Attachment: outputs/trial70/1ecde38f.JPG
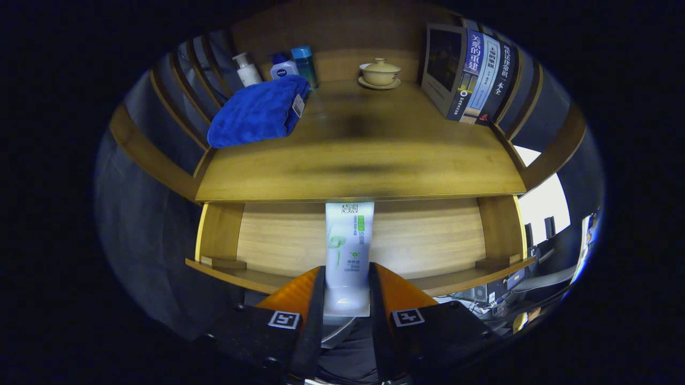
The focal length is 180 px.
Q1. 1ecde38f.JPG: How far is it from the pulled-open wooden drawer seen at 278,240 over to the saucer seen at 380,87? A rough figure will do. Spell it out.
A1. Seventeen inches.

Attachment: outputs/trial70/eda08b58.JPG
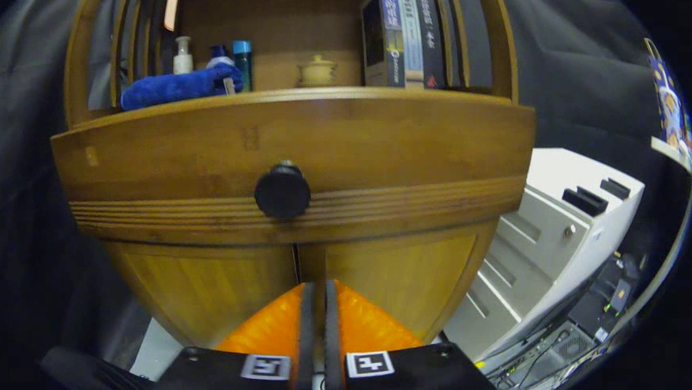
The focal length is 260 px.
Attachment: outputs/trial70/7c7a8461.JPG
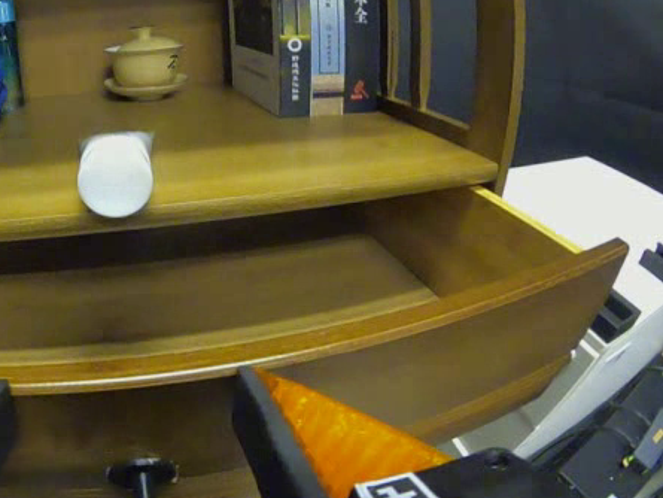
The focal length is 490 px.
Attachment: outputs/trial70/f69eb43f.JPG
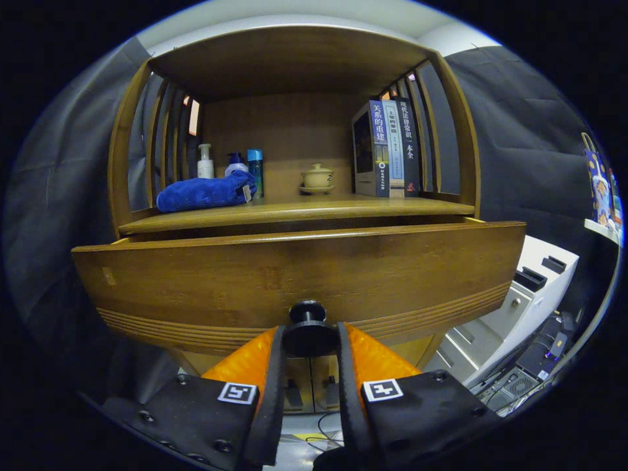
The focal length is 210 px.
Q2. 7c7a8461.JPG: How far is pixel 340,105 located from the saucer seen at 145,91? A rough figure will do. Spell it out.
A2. Eight inches.

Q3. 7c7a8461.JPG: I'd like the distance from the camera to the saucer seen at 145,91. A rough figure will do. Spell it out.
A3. Nineteen inches.

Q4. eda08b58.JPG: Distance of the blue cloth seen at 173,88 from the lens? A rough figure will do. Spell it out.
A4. Twelve inches.

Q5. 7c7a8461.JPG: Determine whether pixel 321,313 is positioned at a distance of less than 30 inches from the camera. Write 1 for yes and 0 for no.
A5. 1

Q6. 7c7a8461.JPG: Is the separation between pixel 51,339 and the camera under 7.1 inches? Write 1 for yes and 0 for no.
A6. 0

